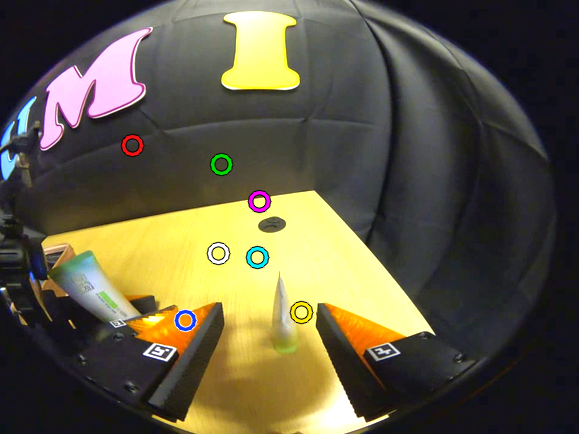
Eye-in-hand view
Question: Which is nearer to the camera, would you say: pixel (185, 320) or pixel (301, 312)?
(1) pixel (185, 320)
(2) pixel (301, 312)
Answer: 1

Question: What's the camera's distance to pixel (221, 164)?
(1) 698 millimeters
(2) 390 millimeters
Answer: 2

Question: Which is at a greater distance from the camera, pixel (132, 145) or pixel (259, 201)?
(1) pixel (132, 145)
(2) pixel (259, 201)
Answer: 2

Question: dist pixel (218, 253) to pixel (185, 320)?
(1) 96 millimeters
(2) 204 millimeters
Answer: 2

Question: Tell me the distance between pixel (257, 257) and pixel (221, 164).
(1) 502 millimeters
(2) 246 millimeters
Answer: 2

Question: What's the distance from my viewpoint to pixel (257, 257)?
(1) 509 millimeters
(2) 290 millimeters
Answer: 2

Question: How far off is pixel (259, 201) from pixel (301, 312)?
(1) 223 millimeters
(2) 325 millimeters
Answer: 2

